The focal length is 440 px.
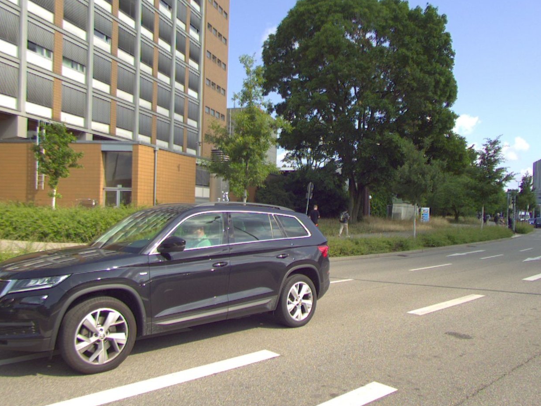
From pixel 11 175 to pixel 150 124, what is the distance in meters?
21.3

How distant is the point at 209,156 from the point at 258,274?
8.28m

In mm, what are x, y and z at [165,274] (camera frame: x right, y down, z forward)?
(-1119, 730, 4596)

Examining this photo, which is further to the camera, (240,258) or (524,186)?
(524,186)

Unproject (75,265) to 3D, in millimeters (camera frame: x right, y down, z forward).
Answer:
(-1855, 571, 4090)

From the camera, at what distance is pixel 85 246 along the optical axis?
4.73 metres

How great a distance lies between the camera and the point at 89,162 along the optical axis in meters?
25.9

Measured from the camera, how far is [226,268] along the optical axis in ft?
16.6

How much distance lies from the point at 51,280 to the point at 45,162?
1776 centimetres

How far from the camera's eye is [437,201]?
67.9 meters

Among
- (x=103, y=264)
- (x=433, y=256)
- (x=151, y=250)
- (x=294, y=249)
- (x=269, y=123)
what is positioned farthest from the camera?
(x=433, y=256)

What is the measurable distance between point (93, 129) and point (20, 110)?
24.8 ft

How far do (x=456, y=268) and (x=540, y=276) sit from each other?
2369 mm

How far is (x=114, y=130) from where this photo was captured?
135 feet

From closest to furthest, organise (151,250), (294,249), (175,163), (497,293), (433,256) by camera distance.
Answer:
(151,250), (294,249), (497,293), (433,256), (175,163)

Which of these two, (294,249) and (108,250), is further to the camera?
(294,249)

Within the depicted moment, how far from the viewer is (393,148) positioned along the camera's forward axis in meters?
31.6

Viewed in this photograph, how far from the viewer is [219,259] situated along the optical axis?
204 inches

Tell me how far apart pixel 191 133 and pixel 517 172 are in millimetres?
37431

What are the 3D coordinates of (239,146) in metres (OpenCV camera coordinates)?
(-0.92, -1.60, 12.84)

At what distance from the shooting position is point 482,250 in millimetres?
20892

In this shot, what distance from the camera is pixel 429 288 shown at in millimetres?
9519

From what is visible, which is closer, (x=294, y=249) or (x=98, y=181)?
(x=294, y=249)
